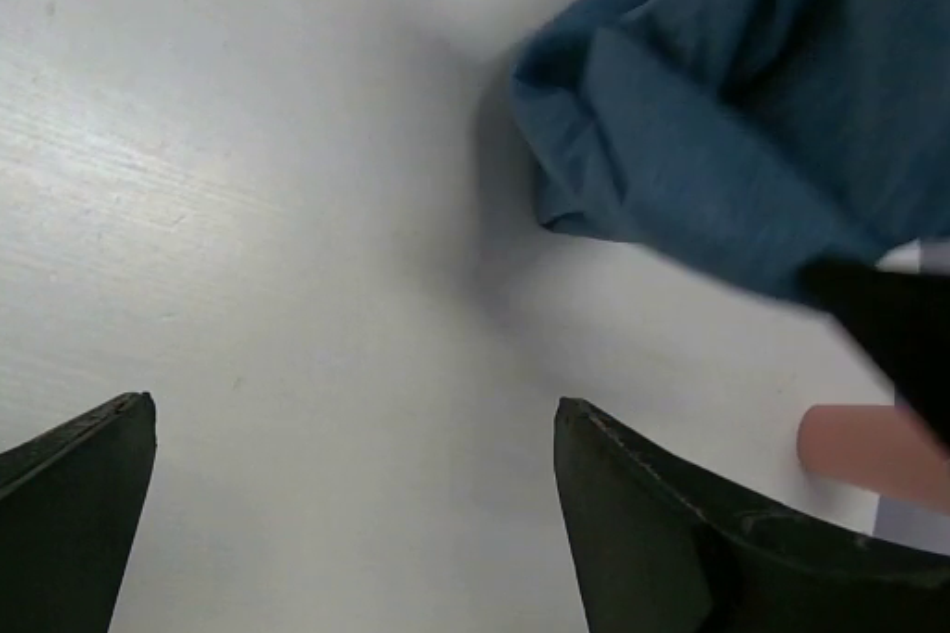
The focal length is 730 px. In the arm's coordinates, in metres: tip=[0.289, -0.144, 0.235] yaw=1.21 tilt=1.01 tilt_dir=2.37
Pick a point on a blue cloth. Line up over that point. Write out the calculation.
Blue cloth: pixel (754, 106)
Going straight down, the gripper lands at: (113, 367)
Error right in the picture ≈ 0.213 m
Error up in the picture ≈ 0.109 m
Picture right, in the arm's axes = (cos(yaw), sin(yaw)) = (cos(1.21), sin(1.21)) = (0.353, 0.936)
Picture up, in the arm's axes = (-sin(yaw), cos(yaw)) = (-0.936, 0.353)
Move = error right × picture right + error up × picture up = 0.213 × (0.353, 0.936) + 0.109 × (-0.936, 0.353) = (-0.027, 0.238) m
Goal = tip + move = (0.289, -0.144) + (-0.027, 0.238) = (0.262, 0.094) m
Length of the move = √((-0.027)² + 0.238²) = 0.240 m
Already lined up (within 0.02 m)? 0.240 ≥ 0.02, so no
